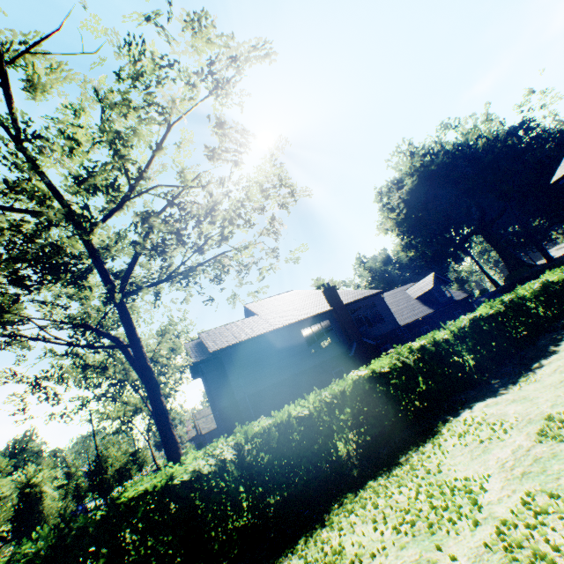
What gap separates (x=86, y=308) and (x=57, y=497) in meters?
15.5

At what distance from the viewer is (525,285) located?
18.7 metres

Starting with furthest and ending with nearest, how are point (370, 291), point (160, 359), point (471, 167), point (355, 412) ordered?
point (471, 167) → point (370, 291) → point (160, 359) → point (355, 412)

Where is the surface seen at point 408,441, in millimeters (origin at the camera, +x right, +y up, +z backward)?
(3791, -4795, -8453)

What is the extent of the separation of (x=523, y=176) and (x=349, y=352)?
148 ft

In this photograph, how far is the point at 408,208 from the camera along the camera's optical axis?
4688 cm

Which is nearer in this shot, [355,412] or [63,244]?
[63,244]

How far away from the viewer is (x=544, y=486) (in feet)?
14.3

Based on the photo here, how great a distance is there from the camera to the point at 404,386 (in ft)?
35.8

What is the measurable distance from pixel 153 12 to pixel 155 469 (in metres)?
64.9

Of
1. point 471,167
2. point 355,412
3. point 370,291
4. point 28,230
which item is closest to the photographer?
point 28,230

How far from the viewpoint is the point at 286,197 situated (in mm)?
12562

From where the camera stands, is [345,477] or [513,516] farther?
[345,477]

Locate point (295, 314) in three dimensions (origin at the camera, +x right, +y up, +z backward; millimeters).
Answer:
(1108, -2609, -22875)

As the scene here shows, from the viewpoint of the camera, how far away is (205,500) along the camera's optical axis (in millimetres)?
7477

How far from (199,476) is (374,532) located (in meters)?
4.76

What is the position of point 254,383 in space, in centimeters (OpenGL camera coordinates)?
(-184, -675, -1870)

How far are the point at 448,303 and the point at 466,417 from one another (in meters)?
22.1

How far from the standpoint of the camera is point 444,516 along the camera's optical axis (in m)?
4.75

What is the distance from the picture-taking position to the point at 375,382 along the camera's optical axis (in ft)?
34.3

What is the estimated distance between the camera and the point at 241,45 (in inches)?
347

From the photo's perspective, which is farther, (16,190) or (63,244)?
(63,244)

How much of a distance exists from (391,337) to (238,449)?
60.9 feet
